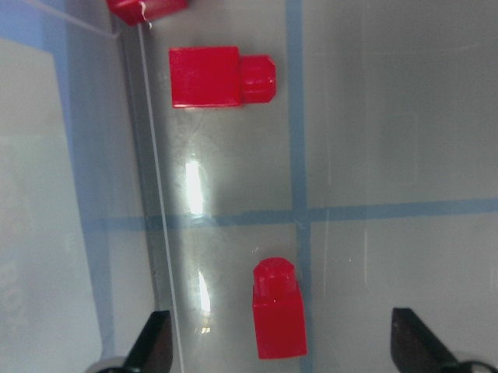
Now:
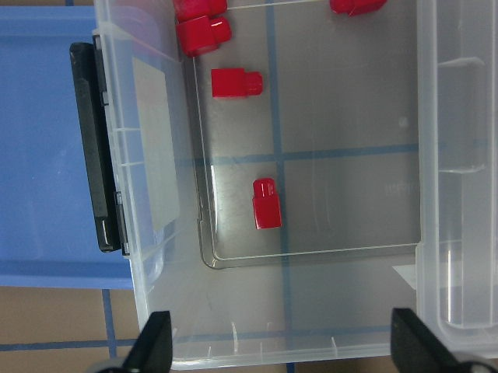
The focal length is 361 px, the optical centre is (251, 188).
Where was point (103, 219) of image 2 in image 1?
out of view
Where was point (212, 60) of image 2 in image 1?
[174, 30]
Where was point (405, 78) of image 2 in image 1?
out of view
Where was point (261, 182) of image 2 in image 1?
[269, 268]
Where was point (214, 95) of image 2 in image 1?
[175, 101]
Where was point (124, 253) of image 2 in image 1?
out of view
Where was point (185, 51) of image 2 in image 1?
[116, 11]
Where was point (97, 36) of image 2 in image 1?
out of view
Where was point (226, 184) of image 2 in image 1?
[204, 264]
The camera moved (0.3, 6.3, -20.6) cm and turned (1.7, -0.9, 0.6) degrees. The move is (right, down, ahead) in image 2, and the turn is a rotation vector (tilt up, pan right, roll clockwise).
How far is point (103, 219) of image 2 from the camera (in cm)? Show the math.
Match in image 1: out of view, so can't triangulate
Estimated depth ≈ 30.7 cm
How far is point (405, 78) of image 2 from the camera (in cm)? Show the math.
Match in image 1: out of view, so can't triangulate
Estimated depth ≈ 42.7 cm
